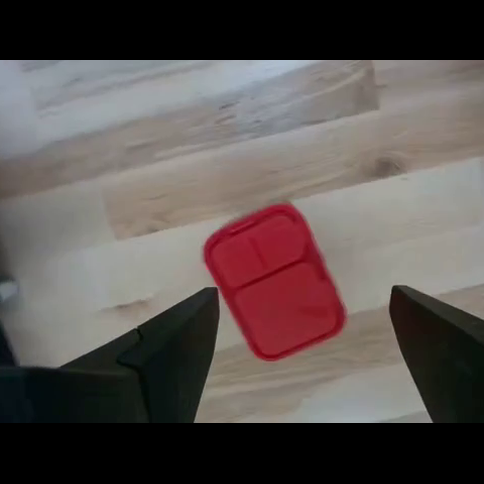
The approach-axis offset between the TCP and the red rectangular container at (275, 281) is three centimetres.
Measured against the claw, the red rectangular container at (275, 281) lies left.
